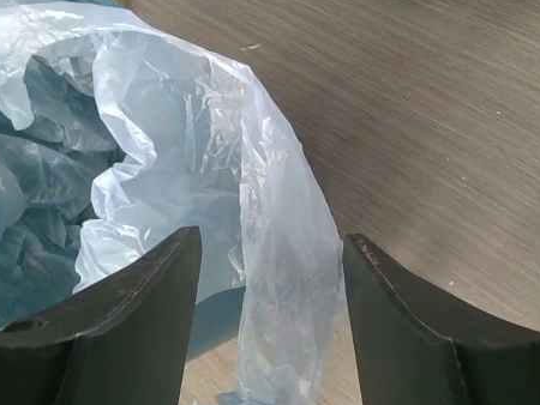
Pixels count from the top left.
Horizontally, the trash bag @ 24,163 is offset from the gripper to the left.
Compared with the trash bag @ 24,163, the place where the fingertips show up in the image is lower.
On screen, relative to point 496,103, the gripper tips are lower.
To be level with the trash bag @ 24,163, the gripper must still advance 14 centimetres.
